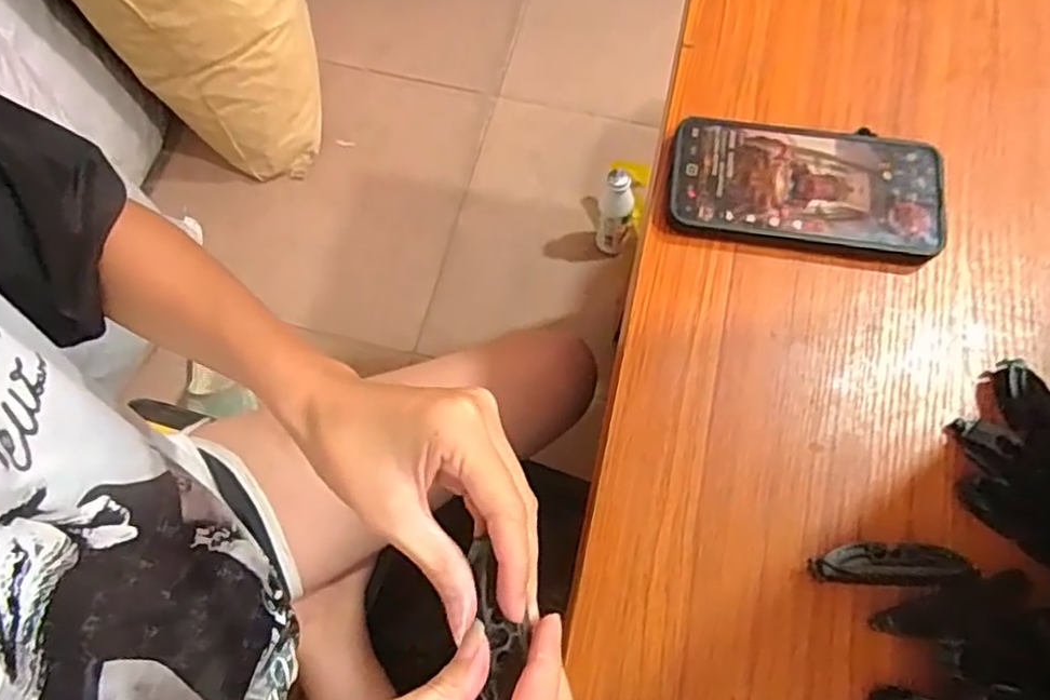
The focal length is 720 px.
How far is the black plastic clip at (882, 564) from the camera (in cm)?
36.9
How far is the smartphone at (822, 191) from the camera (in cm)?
44.4
